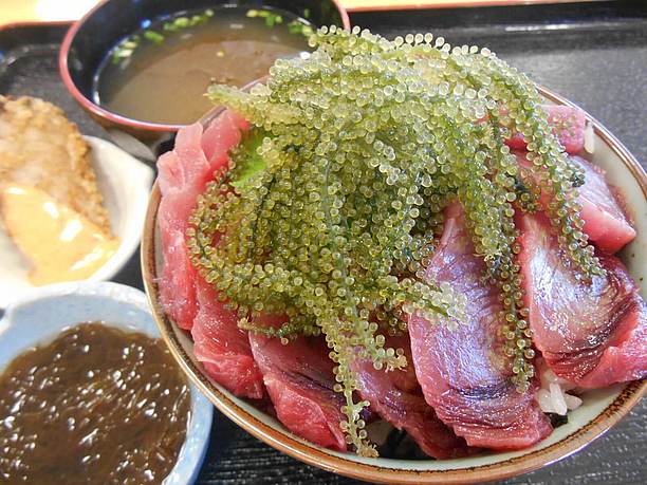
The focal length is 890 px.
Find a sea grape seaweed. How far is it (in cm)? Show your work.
Pixel: (379, 194)
Endpoints: (214, 283), (543, 112)
Size in pixels = √((543 − 214)² + (283 − 112)²) = 371 px
Physical size ≈ 10.4 cm
Distance from the camera = focal length × physical size / size in pixels = 890 × 10.4 / 371 = 24.9 cm
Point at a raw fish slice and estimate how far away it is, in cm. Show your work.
Pixel: (470, 354)
Endpoints: (447, 210), (498, 449)
Size in pixels = √((498 − 447)² + (449 − 210)²) = 244 px
Physical size ≈ 6.8 cm
Distance from the camera = focal length × physical size / size in pixels = 890 × 6.8 / 244 = 24.8 cm
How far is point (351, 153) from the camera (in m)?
0.25
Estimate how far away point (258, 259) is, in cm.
25.9
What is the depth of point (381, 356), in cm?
23.9
